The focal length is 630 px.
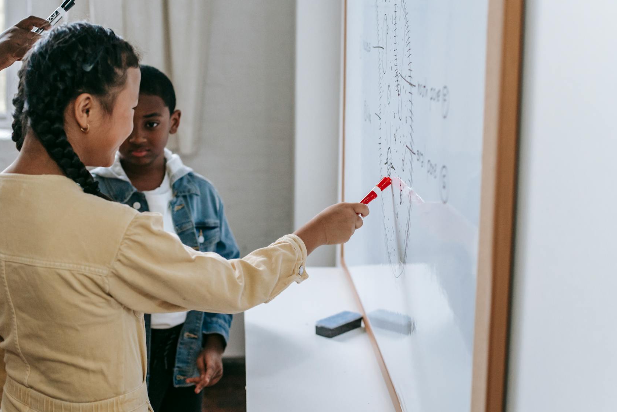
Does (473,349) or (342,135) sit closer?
(473,349)

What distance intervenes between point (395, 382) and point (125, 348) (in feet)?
1.51

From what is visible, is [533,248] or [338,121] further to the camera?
[338,121]

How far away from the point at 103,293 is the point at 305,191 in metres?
1.32

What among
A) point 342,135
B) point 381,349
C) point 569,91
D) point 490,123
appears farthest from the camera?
point 342,135

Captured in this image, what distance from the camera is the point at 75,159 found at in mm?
848

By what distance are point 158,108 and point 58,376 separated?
0.74 metres

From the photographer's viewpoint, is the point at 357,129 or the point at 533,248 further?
the point at 357,129

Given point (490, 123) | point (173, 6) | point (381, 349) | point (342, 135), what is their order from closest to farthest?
point (490, 123)
point (381, 349)
point (342, 135)
point (173, 6)

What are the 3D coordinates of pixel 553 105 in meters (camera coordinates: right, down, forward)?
(0.20, -0.08, 0.50)

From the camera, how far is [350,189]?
1.67 m

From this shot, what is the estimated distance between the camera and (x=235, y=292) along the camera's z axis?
87cm

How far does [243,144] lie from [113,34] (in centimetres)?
159

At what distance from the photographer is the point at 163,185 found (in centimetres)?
149

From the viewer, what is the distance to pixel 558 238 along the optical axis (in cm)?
50

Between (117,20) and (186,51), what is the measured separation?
254 millimetres

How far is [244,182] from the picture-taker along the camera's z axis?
8.26 ft

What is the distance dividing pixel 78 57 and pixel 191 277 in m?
0.33

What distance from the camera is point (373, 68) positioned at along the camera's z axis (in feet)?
4.26

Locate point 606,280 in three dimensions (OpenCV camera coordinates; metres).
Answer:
(0.21, 0.05, 0.44)

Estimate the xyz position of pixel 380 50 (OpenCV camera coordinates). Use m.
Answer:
(0.14, -0.30, 1.21)

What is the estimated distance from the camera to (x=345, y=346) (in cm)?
139

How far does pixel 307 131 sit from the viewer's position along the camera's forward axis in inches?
83.0
